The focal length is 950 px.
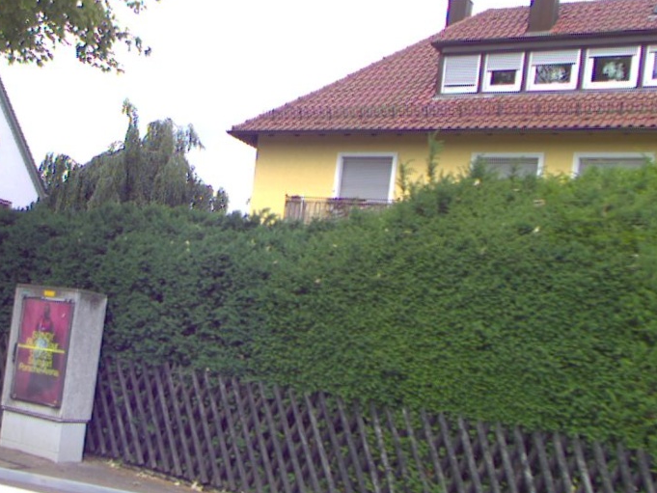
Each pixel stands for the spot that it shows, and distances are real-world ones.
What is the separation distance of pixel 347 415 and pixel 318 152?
1796 centimetres

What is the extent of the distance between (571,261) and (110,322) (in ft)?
13.2

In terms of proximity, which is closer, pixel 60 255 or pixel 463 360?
pixel 463 360

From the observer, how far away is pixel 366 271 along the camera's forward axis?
7125 millimetres

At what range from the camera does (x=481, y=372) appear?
21.6 feet

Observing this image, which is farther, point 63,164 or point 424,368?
point 63,164

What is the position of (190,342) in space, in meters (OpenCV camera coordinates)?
(-1.16, 0.78, 7.92)

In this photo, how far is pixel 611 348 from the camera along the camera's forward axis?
6.24 m

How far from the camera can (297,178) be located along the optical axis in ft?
81.3

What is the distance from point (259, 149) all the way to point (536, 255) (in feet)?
63.2

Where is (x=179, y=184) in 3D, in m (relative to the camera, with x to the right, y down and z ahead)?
(-7.37, -2.98, 46.95)

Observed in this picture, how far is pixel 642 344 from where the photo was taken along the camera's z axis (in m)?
6.12

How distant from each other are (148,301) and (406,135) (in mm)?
16171

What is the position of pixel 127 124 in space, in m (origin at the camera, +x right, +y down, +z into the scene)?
(-9.46, -5.57, 44.49)

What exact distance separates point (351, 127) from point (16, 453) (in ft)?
55.0

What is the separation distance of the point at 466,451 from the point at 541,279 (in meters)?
1.23

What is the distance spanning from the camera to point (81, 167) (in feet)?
153

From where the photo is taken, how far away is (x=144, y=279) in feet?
27.0

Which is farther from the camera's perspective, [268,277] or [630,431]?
[268,277]

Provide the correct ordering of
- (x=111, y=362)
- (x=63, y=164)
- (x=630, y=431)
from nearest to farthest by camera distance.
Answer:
(x=630, y=431) → (x=111, y=362) → (x=63, y=164)

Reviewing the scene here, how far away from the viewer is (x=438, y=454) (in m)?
6.67

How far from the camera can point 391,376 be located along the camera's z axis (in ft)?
22.5

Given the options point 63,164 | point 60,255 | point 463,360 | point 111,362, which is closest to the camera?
point 463,360
